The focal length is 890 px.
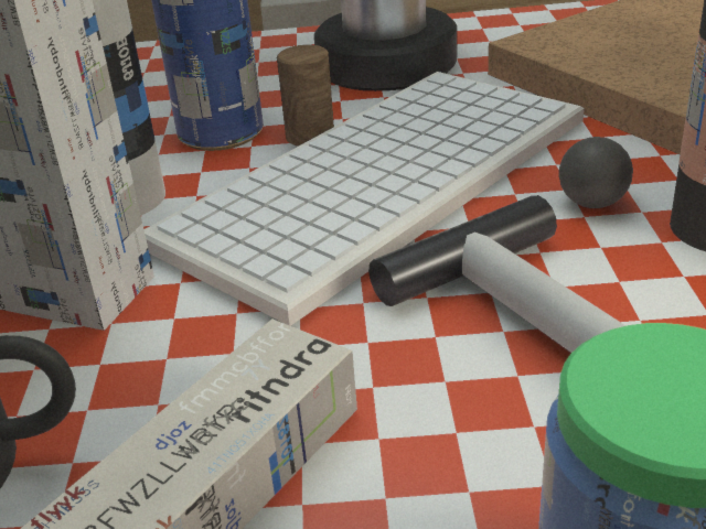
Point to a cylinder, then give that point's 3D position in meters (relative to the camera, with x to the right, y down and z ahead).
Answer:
(305, 93), at (-0.034, -0.120, 0.625)

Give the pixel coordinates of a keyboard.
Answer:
[356,192]

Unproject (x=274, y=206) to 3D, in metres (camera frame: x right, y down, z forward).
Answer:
(-0.048, -0.035, 0.545)

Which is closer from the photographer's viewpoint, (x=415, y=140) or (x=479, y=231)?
(x=479, y=231)

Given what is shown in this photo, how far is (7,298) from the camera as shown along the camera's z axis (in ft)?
1.615

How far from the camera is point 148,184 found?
57.7cm

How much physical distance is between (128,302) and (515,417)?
22.3 centimetres

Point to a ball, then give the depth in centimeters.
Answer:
(596, 172), 52.4 centimeters

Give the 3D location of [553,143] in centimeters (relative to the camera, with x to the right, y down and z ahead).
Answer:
(13.9, -8.4, 62.8)

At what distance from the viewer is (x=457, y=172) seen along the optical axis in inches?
22.29

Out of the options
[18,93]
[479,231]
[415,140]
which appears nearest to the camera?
[18,93]

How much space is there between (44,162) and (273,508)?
0.197 meters

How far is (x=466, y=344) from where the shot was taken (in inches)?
17.74

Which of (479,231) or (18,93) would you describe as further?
(479,231)

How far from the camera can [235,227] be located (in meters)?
0.527

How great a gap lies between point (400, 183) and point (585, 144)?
11.2cm

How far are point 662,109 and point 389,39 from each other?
0.751 feet

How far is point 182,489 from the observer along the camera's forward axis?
331 millimetres

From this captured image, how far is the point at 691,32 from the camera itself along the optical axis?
70.9 cm

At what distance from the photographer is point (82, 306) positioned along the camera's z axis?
0.473 m
